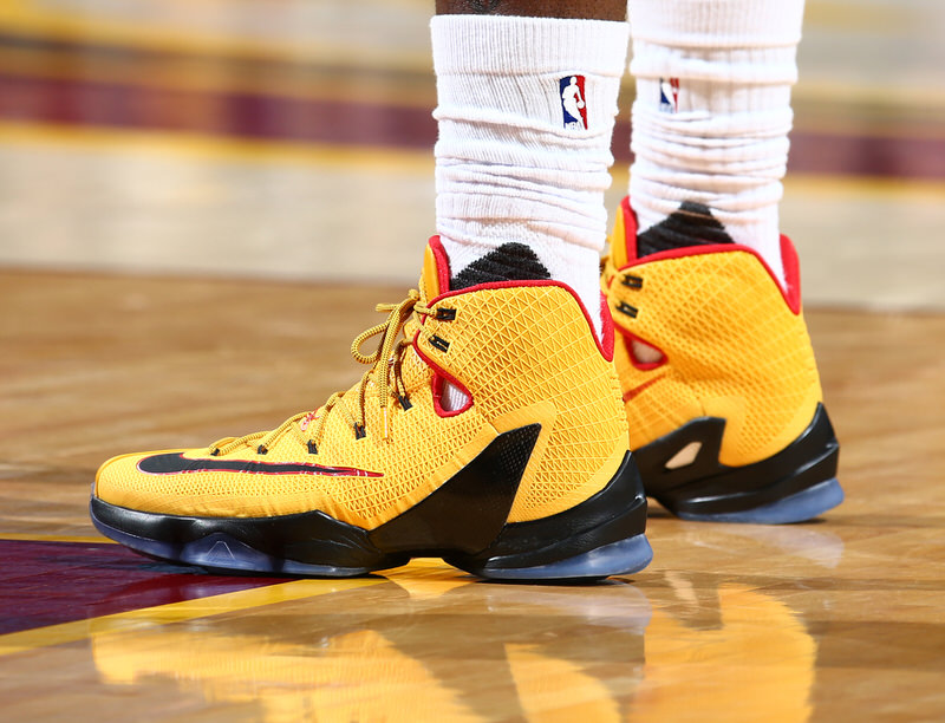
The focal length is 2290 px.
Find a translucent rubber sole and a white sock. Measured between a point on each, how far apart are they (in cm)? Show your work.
Translucent rubber sole: at (262, 562), depth ≈ 135.0 cm
White sock: at (526, 138), depth ≈ 132.0 cm
Offset in the image plane ≈ 29.1 cm
Depth offset = 135.0 - 132.0 = 3.0 cm
Distance = √(offset in the image plane² + depth offset²) = √(29.1² + 3.0²) = 29.3 cm
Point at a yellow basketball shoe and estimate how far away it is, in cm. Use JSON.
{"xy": [417, 455], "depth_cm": 134.3}
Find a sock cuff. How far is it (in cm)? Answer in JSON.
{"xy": [527, 44], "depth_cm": 131.2}
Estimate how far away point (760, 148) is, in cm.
152.7
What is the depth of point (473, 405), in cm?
133.6
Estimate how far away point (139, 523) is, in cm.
135.6
